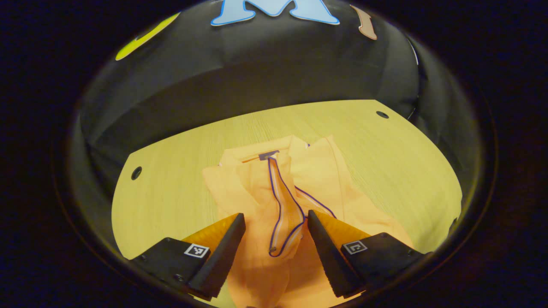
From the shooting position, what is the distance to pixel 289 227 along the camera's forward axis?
5.78 inches

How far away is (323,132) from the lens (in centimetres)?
33.4

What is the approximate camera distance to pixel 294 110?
1.408 feet

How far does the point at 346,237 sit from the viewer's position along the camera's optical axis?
0.080m

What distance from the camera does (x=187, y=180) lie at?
25.1 cm

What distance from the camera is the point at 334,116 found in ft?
1.284

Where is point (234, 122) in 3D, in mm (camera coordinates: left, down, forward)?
(123, -120, 404)

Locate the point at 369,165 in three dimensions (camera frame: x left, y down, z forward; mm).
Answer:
(-204, 21, 239)

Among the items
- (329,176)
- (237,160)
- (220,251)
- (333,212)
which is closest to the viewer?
(220,251)

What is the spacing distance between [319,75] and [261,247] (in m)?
0.545

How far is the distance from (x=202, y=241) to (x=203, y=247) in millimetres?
16

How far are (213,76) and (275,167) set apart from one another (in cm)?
34.9

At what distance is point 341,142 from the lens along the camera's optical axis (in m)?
0.301

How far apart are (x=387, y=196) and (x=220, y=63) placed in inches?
21.14

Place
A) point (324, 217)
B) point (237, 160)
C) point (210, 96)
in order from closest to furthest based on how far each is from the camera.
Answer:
1. point (324, 217)
2. point (237, 160)
3. point (210, 96)

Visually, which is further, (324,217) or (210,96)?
(210,96)

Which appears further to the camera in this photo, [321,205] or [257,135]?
[257,135]

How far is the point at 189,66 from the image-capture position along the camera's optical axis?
9.89 inches

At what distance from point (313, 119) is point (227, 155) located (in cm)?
27.2

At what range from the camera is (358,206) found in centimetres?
17.0

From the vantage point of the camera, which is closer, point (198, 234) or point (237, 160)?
point (198, 234)

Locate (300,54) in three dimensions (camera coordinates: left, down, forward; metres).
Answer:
(-0.083, -0.367, 0.308)

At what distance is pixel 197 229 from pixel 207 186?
0.090m
